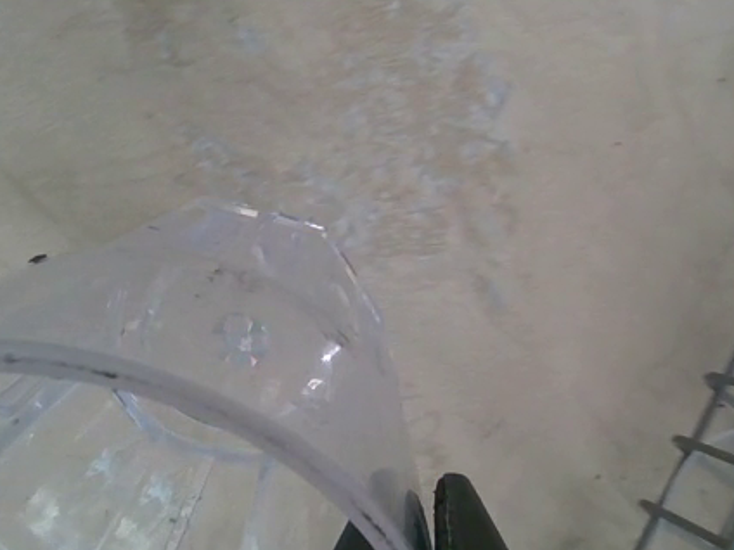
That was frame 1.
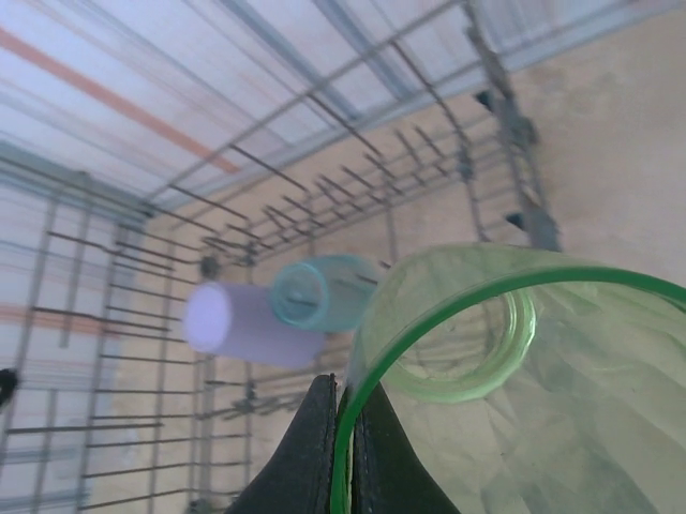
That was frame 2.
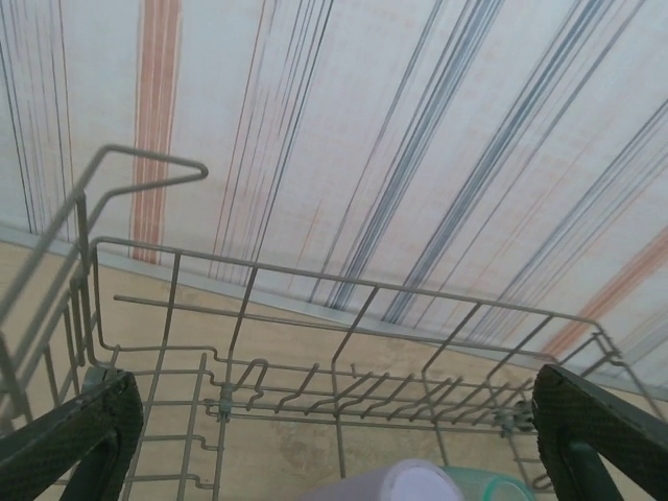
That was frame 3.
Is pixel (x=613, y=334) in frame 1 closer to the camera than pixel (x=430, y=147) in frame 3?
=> yes
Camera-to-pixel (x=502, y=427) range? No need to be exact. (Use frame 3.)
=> 47 cm
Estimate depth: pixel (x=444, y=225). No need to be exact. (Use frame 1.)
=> 25 cm
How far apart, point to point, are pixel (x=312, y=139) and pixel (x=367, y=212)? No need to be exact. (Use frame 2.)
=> 19 cm
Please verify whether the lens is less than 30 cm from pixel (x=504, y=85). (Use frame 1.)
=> yes
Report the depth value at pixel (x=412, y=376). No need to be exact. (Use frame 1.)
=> 25 cm
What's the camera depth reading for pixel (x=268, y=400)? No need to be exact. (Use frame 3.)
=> 43 cm
